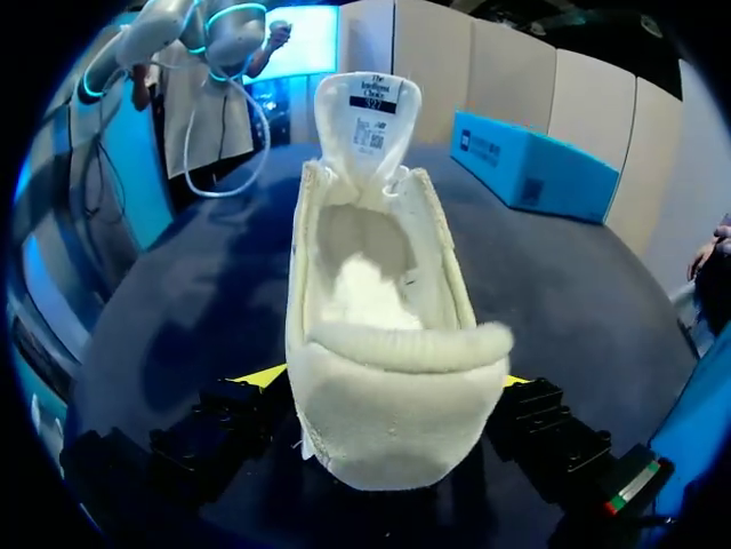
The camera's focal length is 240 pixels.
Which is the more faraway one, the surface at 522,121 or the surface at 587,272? The surface at 522,121 is farther.
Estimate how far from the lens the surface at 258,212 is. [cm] It's about 33 centimeters away.
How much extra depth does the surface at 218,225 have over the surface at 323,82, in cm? by 19 centimeters
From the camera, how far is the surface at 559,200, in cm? About 35 centimeters from the camera.
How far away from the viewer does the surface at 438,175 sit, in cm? 46 centimeters.
